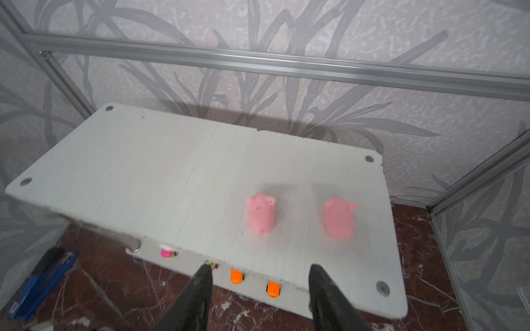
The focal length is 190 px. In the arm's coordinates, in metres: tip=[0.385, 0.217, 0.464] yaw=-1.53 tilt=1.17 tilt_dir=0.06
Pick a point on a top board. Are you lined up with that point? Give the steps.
Top board: at (155, 175)
Where the gripper would land if it went straight down: (260, 302)
Gap right in the picture ~ -0.145 m
Gap up in the picture ~ 0.142 m
Picture right, in the arm's axes = (cos(yaw), sin(yaw)) = (cos(-1.53), sin(-1.53)) = (0.041, -0.999)
Picture up, in the arm's axes = (-sin(yaw), cos(yaw)) = (0.999, 0.041)
Move = gap right * picture right + gap up * picture up = -0.145 * (0.041, -0.999) + 0.142 * (0.999, 0.041) = (0.136, 0.151) m
Target = tip + move = (0.385, 0.217) + (0.136, 0.151) = (0.521, 0.368) m
Length of the move = sqrt(0.136**2 + 0.151**2) = 0.203 m
Lined up (within 0.02 m)? 0.203 >= 0.02, so no
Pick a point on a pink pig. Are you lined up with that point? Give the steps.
Pink pig: at (260, 211)
Where the gripper would land if it went straight down: (260, 302)
Gap right in the picture ~ 0.002 m
Gap up in the picture ~ 0.074 m
Picture right, in the arm's axes = (cos(yaw), sin(yaw)) = (cos(-1.53), sin(-1.53)) = (0.041, -0.999)
Picture up, in the arm's axes = (-sin(yaw), cos(yaw)) = (0.999, 0.041)
Move = gap right * picture right + gap up * picture up = 0.002 * (0.041, -0.999) + 0.074 * (0.999, 0.041) = (0.074, 0.001) m
Target = tip + move = (0.385, 0.217) + (0.074, 0.001) = (0.459, 0.218) m
Length of the move = sqrt(0.074**2 + 0.001**2) = 0.074 m
Lined up (within 0.02 m)? 0.074 >= 0.02, so no
